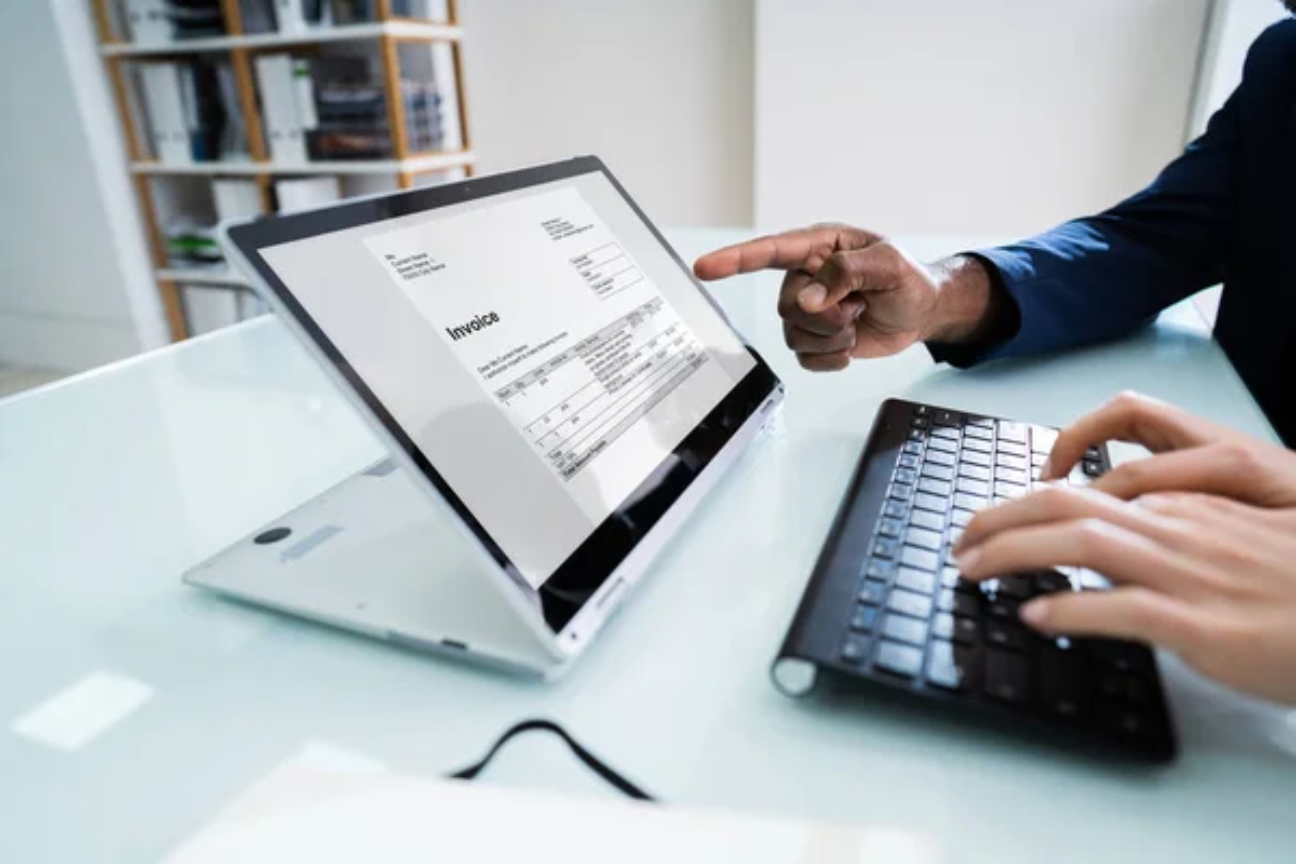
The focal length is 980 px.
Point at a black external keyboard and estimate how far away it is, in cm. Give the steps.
Position in the image: (949, 616)
Endpoints: (854, 478), (1152, 759)
Size in pixels = √((1152 − 854)² + (759 − 478)²) = 410 px
Real size ≈ 18.5 cm
Depth = focal length × real size ÷ size in pixels = 980 × 18.5 ÷ 410 = 44.2 cm
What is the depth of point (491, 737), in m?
0.419
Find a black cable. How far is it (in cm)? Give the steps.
Position in the image: (569, 741)
Endpoints: (491, 746), (655, 800)
Size in pixels = √((655 − 491)² + (800 − 746)²) = 173 px
Real size ≈ 7.0 cm
Depth = focal length × real size ÷ size in pixels = 980 × 7.0 ÷ 173 = 39.7 cm
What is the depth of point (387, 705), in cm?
43.6
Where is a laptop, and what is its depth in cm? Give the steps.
Position in the image: (495, 411)
Endpoints: (374, 636), (621, 186)
Size in pixels = √((621 − 374)² + (636 − 186)²) = 513 px
Real size ≈ 26.6 cm
Depth = focal length × real size ÷ size in pixels = 980 × 26.6 ÷ 513 = 50.8 cm
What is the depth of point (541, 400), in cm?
51.5
